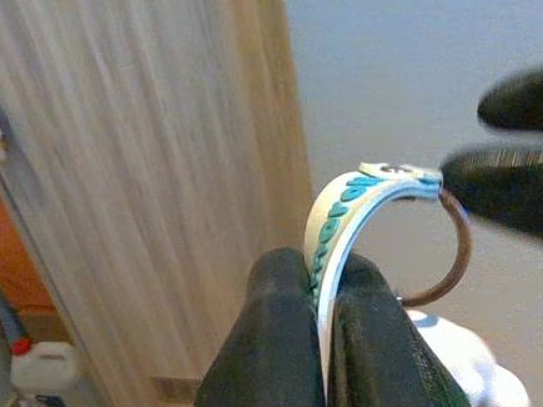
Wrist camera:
### Pick the nearer of pixel (116, 348) and pixel (400, 70).
Pixel (400, 70)

### i need the depth for pixel (192, 167)
Answer in meters.
0.695 metres

### Need depth of pixel (192, 58) from the camera. Answer in meters.
0.621 metres

### Looking at this photo, what's the depth of pixel (154, 167) (meters)?
0.708 metres

### For the log: distance between pixel (192, 167) and pixel (116, 348) (meters)?
0.394 metres

### Depth to pixel (135, 185), please. Answer in meters.
0.728 metres

